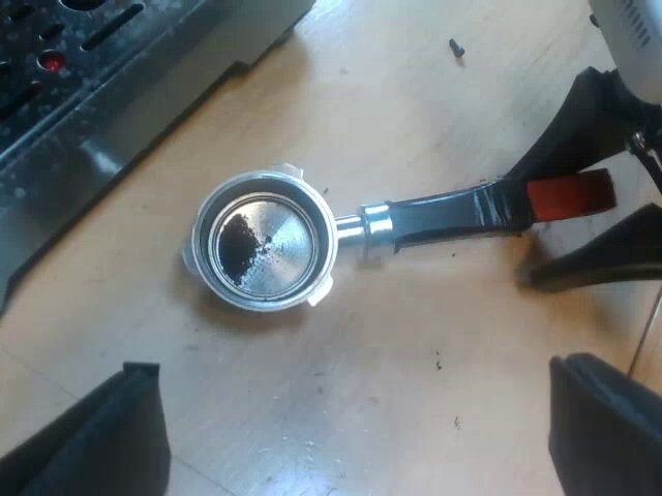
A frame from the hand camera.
Question: So is the point at [637, 29] further from the camera than 8.9 centimeters, would you say? Return a boolean.
Answer: true

Question: Let me know the depth of the point at [147, 437]. Measure in centimetres.
Answer: Somewhere near 10.9 centimeters.

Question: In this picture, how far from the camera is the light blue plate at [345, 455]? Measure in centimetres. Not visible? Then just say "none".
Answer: none

